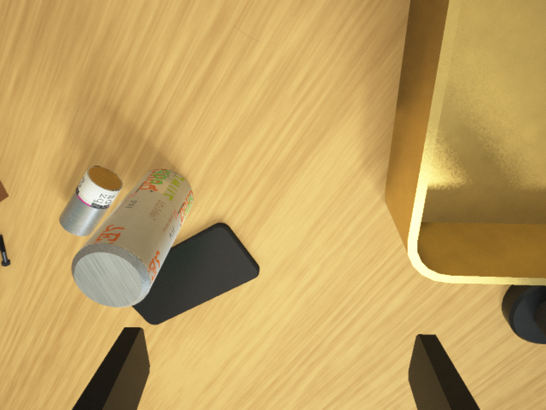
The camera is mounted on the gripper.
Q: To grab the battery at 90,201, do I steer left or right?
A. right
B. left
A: B
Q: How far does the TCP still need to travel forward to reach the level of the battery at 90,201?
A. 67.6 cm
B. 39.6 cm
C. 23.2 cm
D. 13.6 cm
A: C
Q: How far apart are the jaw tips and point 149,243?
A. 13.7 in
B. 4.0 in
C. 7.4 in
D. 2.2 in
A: C
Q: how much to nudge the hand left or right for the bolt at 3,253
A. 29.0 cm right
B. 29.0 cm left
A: B
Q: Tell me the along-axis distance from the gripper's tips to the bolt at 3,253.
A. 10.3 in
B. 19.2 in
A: A
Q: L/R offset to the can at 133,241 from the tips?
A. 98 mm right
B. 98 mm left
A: B
